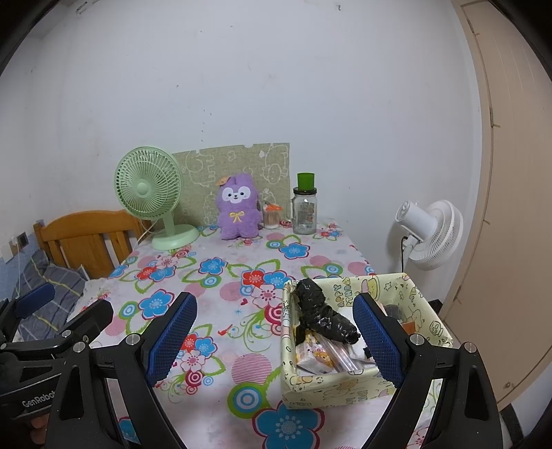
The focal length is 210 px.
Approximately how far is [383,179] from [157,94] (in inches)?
36.41

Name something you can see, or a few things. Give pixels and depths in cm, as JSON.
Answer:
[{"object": "yellow cartoon box", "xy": [345, 387], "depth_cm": 15.7}, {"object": "flowery tablecloth", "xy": [221, 276], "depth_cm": 47.6}, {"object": "fluffy purple plush toy", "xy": [238, 211], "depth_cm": 63.9}]

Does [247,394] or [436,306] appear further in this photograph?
[436,306]

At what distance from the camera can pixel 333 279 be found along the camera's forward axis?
0.940ft

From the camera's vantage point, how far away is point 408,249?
0.700m

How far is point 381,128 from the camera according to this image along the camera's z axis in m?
0.660

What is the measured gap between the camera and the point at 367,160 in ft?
2.337

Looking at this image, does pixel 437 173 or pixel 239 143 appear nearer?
pixel 239 143

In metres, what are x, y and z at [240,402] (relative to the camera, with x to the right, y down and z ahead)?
(-0.043, 0.213, 0.210)

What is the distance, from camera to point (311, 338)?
25.3 centimetres

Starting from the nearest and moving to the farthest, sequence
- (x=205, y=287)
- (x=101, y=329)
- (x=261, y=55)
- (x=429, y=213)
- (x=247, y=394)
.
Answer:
(x=101, y=329)
(x=247, y=394)
(x=205, y=287)
(x=261, y=55)
(x=429, y=213)

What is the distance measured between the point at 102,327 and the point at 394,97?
0.985 metres

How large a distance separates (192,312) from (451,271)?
1.454 m

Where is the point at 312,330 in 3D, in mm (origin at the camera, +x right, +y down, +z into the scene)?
(51, 125, 261)

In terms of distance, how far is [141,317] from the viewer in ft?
1.126

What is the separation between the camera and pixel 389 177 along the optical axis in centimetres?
73.9

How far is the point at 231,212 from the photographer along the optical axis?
638mm

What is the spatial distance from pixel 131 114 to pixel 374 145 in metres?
0.939
